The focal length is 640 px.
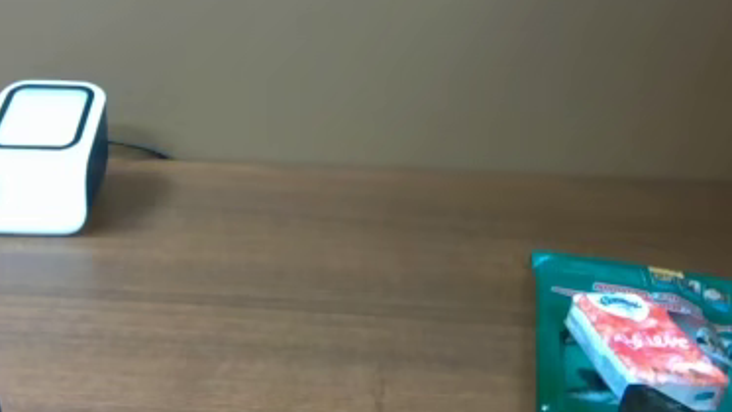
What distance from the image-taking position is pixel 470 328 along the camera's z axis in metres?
0.432

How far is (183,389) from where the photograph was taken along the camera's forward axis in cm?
35.4

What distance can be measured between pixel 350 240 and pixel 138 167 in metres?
0.230

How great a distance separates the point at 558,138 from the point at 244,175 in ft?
1.053

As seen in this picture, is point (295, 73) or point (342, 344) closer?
point (342, 344)

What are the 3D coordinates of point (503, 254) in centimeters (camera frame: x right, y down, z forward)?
(10.8, 3.8, 52.5)

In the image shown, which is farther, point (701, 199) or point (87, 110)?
point (701, 199)

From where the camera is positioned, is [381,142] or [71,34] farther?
[381,142]

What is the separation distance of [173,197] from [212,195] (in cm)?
3.5

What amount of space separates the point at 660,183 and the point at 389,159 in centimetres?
28.3

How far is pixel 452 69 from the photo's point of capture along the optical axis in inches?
24.38

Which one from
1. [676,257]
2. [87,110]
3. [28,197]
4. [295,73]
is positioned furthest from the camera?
[295,73]

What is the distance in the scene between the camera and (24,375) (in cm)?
34.6

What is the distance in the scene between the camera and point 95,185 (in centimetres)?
50.4

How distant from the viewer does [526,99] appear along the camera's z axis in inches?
25.32

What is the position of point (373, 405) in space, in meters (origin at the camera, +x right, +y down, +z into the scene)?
(0.003, 0.111, 0.361)

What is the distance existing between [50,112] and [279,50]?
212 millimetres

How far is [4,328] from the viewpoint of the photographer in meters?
0.379

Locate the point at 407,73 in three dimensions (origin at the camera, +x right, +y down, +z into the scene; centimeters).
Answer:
(3.8, -12.8, 61.6)

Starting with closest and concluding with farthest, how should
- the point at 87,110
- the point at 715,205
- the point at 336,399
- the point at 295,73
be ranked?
the point at 336,399 < the point at 87,110 < the point at 295,73 < the point at 715,205

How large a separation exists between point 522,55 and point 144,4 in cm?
35.9

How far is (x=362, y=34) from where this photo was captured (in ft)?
1.940

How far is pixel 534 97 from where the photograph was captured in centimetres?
64.3
